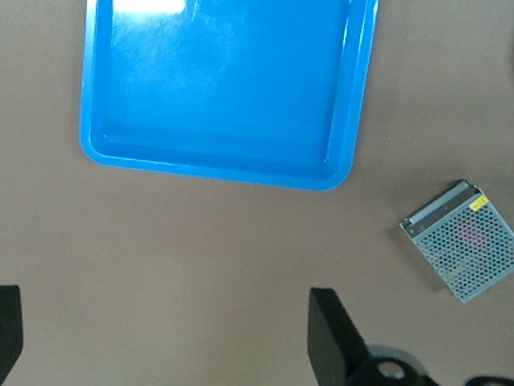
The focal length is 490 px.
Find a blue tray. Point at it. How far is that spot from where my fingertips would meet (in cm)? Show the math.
Where the fingertips would meet: at (164, 315), depth ≈ 16.4 cm
Blue tray: at (226, 71), depth ≈ 60.4 cm
Ahead = object depth - fingertip depth = 60.4 - 16.4 = 44.0 cm
Right of the fingertips ≈ 4.8 cm
Down from the fingertips ≈ -13.5 cm
Straight-line distance = √(ahead² + right² + down²) = √(44.0² + 4.8² + (-13.5)²) = 46.3 cm
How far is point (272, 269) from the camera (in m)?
0.649
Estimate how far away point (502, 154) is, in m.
0.603
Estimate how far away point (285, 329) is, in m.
0.664
